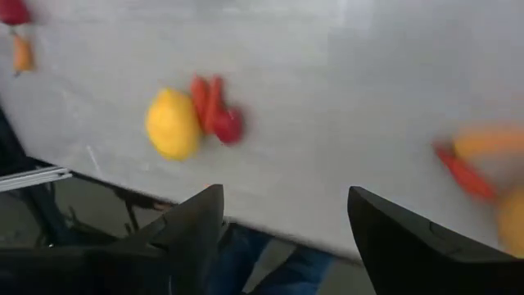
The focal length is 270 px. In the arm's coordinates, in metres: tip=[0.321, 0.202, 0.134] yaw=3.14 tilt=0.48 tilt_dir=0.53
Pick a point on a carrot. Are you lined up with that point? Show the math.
Carrot: at (205, 100)
Where the gripper would land: (345, 87)
Error right in the picture ≈ -0.124 m
Error up in the picture ≈ -0.027 m
Picture right, in the arm's axes = (cos(yaw), sin(yaw)) = (cos(3.14), sin(3.14)) = (-1.000, 0.002)
Picture up, in the arm's axes = (-sin(yaw), cos(yaw)) = (-0.002, -1.000)
Move = error right × picture right + error up × picture up = -0.124 × (-1.000, 0.002) + (-0.027) × (-0.002, -1.000) = (0.124, 0.027) m
New position = tip + move = (0.321, 0.202) + (0.124, 0.027) = (0.445, 0.229) m
Distance to move = √(0.124² + 0.027²) = 0.127 m
Lined up (within 0.02 m)? 0.127 ≥ 0.02, so no
